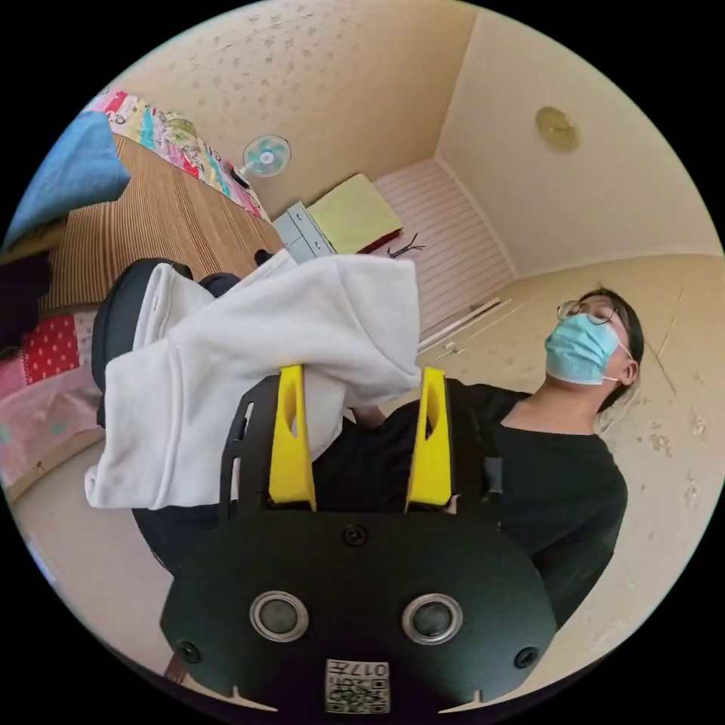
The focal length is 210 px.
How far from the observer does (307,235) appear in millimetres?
3487

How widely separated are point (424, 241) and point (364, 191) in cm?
166.6

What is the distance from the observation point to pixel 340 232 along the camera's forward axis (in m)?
3.667

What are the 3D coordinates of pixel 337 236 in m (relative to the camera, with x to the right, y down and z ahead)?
(-0.599, -2.637, 3.700)

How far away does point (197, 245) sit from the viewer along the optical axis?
76.6cm

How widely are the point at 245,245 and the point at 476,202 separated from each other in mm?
4910

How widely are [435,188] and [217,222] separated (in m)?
4.670

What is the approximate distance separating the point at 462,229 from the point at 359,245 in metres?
2.370

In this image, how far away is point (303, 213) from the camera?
3.296 m

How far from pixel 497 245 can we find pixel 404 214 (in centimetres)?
227.1

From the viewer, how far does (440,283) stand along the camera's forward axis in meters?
4.414

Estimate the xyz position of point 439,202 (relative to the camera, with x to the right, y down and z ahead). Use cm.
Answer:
(157.9, -370.9, 366.8)

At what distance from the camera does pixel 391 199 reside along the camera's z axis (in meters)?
3.727

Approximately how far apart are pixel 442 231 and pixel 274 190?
3.497 m

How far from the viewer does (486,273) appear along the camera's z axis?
417.5cm

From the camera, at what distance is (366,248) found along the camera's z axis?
3.917 meters

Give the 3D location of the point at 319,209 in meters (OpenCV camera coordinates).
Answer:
(-0.937, -3.157, 3.421)

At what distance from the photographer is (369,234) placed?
3.734m
